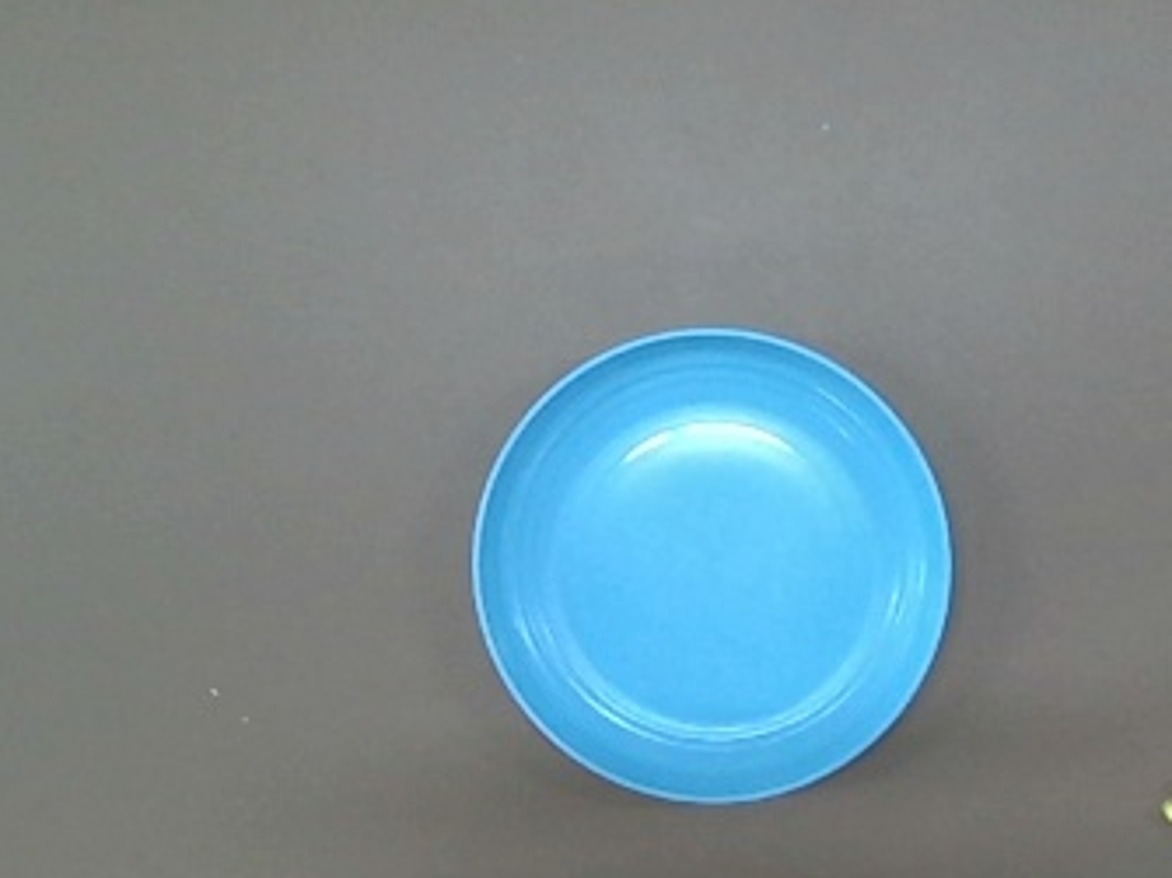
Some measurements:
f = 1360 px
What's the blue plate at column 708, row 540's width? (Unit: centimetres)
19.8 centimeters.
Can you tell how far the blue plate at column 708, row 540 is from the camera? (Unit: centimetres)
57.9 centimeters.
